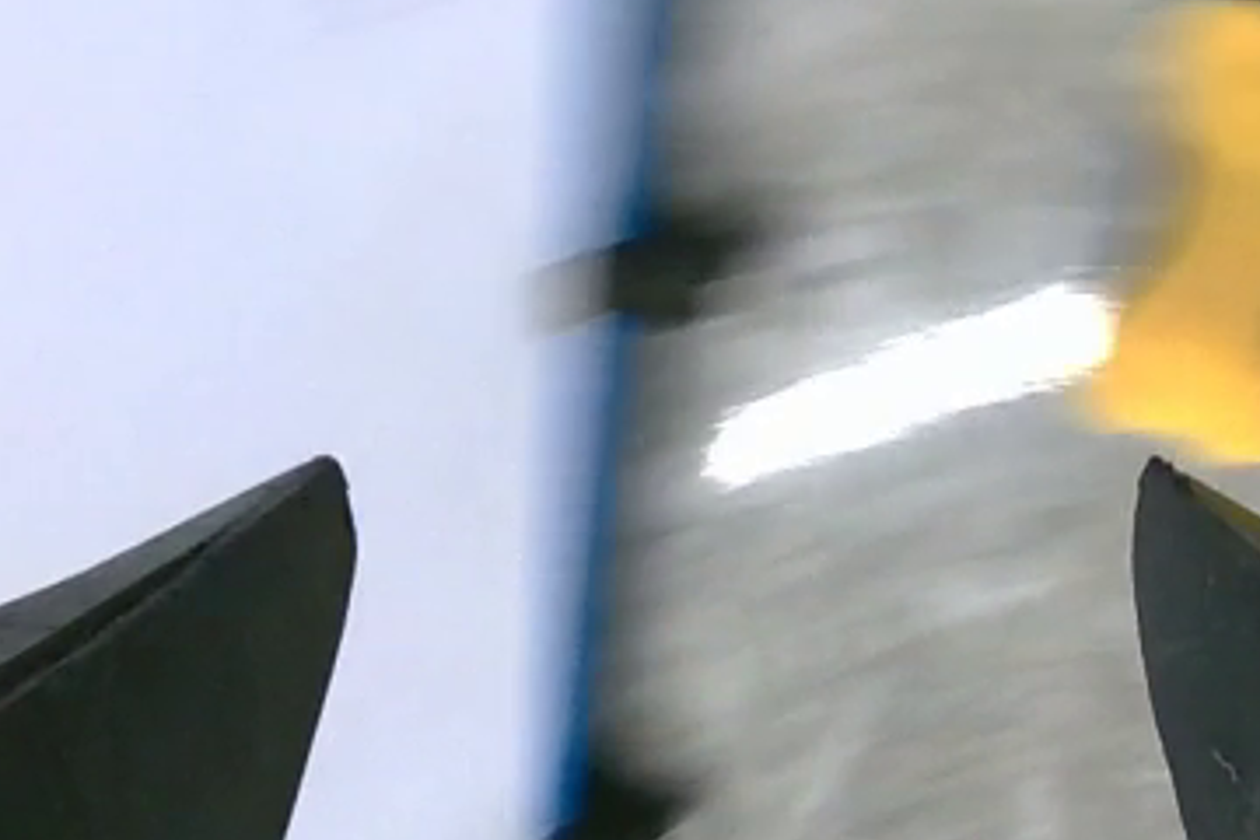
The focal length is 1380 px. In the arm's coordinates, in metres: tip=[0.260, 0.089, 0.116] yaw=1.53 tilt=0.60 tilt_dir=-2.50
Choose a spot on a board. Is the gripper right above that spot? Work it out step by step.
Board: pixel (127, 197)
Spot straight below the gripper: (1013, 192)
Offset right in the picture ≈ -0.128 m
Offset up in the picture ≈ 0.007 m
Picture right, in the arm's axes = (cos(yaw), sin(yaw)) = (cos(1.53), sin(1.53)) = (0.041, 0.999)
Picture up, in the arm's axes = (-sin(yaw), cos(yaw)) = (-0.999, 0.041)
Move = offset right × picture right + offset up × picture up = -0.128 × (0.041, 0.999) + 0.007 × (-0.999, 0.041) = (-0.012, -0.128) m
Goal = tip + move = (0.260, 0.089) + (-0.012, -0.128) = (0.248, -0.039) m
Distance to move = √((-0.012)² + (-0.128)²) = 0.129 m
Lined up (within 0.02 m)? 0.129 ≥ 0.02, so no
